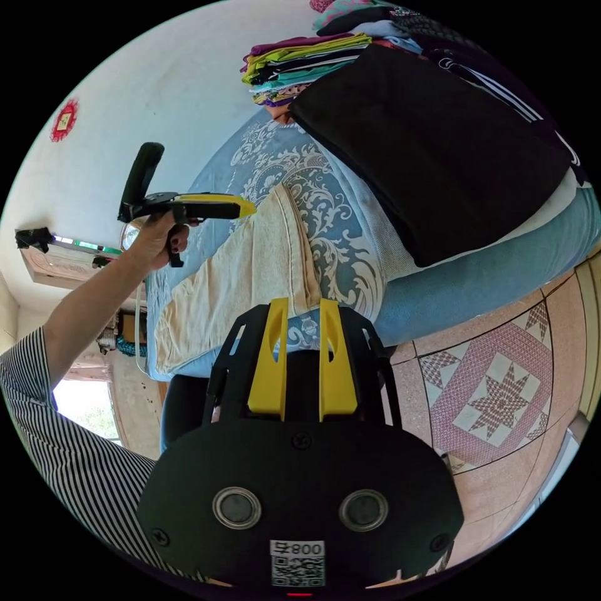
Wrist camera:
Input: Please report the distance between the lens and the spot at (177, 169). Measure in mm.
Output: about 593 millimetres
Input: Say the depth of the spot at (263, 248). Measure in mm.
Output: about 284 millimetres
Input: From this vantage point, how far off is the spot at (274, 218), in mm?
Output: about 272 millimetres
Input: Work out how far the spot at (152, 283) is from the camera's viewpoint. Measure in mm.
Output: about 978 millimetres
Input: Estimate the camera's range to the spot at (197, 179). Measure in mm.
Output: about 669 millimetres
